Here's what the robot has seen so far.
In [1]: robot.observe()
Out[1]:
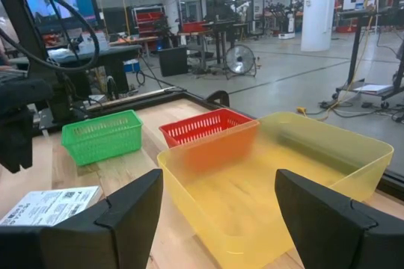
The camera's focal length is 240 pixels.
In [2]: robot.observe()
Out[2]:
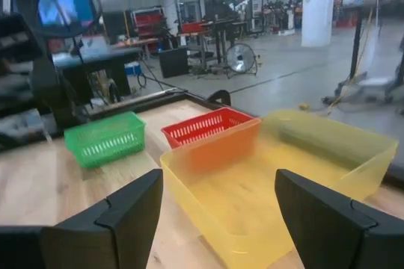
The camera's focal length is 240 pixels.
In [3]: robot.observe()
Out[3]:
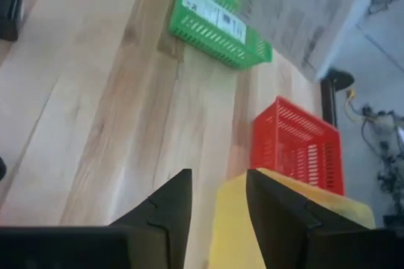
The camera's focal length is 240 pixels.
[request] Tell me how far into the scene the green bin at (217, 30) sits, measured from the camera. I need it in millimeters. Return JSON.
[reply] {"estimate_mm": 302}
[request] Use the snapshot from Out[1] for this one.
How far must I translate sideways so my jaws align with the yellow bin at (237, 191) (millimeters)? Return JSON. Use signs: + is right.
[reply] {"right_mm": 48}
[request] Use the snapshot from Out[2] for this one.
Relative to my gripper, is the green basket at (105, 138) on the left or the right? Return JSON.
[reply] {"estimate": "left"}
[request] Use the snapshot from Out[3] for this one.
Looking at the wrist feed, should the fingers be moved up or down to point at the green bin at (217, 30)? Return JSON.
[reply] {"estimate": "up"}
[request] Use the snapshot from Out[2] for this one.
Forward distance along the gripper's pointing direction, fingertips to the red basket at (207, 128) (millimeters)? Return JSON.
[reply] {"estimate_mm": 375}
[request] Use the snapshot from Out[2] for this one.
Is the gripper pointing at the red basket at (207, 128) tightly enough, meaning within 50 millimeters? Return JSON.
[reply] {"estimate": false}
